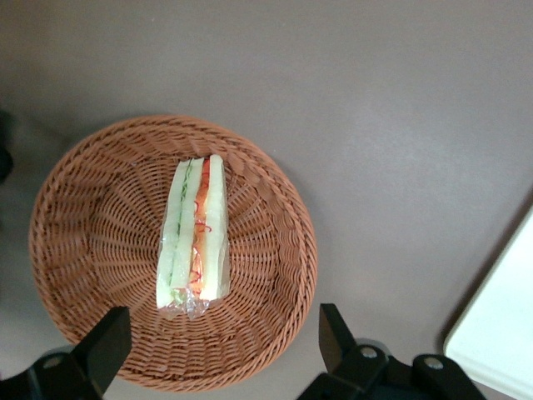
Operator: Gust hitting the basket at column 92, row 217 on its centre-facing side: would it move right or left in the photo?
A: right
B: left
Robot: B
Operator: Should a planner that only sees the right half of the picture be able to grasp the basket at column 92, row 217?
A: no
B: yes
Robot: A
